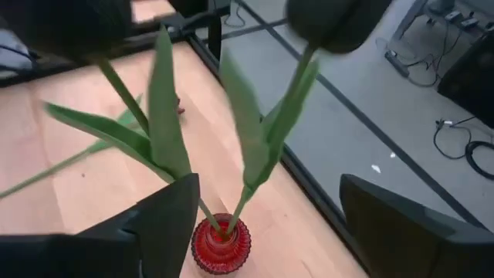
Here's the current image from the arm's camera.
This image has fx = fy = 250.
Question: Left or right: which direction should I push the broad leaf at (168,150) to widen its gap from the photo's centre line? Answer in JSON.
Answer: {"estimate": "left"}

Question: Ranking the objects by how close they appear to the image's bottom edge, closest first, does the red vase rank above the broad leaf? Answer in JSON.
Answer: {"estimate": "yes"}

